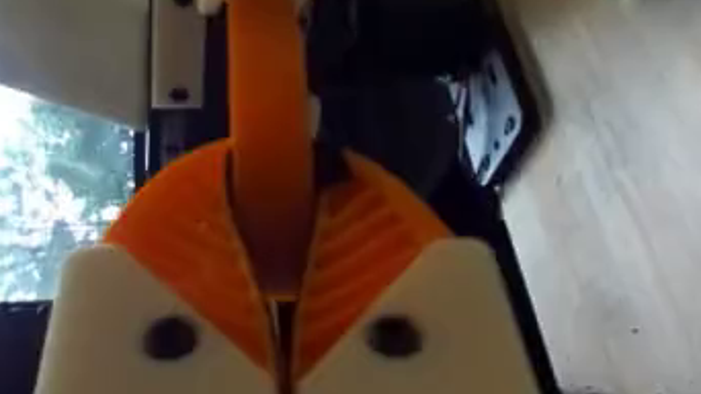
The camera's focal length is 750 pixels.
the point at x=105, y=339 depth: 12.7 cm
the point at x=538, y=29 camera range: 40.3 cm
the point at x=179, y=327 distance from lens: 13.3 cm
front-most of the point at x=158, y=85, the point at x=294, y=177: The point at x=294, y=177
range to the point at x=394, y=257: 15.8 cm
camera range to the point at x=562, y=374: 39.7 cm
